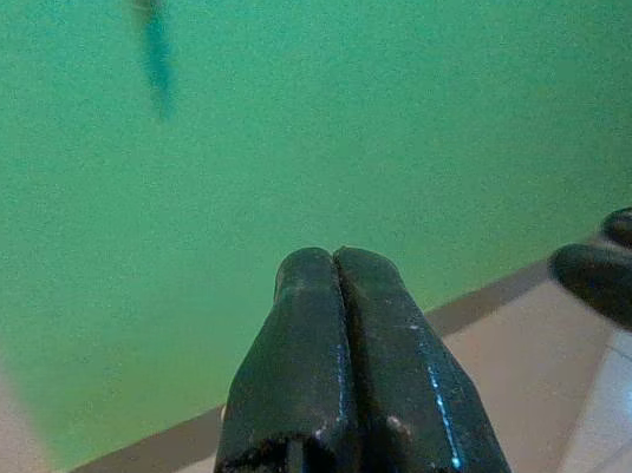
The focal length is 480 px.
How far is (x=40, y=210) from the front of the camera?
0.185 m

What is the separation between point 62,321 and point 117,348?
0.031 metres

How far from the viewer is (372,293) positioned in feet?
0.253

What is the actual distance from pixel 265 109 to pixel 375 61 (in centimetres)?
6.2

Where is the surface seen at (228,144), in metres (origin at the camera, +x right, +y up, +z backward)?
(-0.039, 0.041, -0.213)

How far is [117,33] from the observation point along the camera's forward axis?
17.1cm

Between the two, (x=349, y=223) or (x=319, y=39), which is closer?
(x=319, y=39)

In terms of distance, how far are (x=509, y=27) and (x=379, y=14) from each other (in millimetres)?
92

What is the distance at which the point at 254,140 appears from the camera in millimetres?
219

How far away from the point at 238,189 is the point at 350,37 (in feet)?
0.288

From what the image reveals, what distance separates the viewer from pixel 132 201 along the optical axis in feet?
0.662

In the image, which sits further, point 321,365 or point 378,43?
point 378,43

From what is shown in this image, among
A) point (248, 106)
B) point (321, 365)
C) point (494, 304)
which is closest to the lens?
point (321, 365)

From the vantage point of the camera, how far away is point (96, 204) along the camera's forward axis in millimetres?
195

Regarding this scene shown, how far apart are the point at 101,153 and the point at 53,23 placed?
4.9 cm

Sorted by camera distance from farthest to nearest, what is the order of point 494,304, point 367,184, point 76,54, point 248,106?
point 494,304
point 367,184
point 248,106
point 76,54

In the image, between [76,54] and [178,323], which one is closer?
[76,54]

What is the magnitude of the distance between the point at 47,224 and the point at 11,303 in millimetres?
38

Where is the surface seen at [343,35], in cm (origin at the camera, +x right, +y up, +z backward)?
(1.2, 9.2, -22.0)

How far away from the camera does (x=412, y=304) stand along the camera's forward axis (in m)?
0.079

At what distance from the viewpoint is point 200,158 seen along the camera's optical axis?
209mm

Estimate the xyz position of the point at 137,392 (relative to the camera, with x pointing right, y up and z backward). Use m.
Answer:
(-0.091, -0.080, -0.243)

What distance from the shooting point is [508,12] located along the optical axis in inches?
10.50
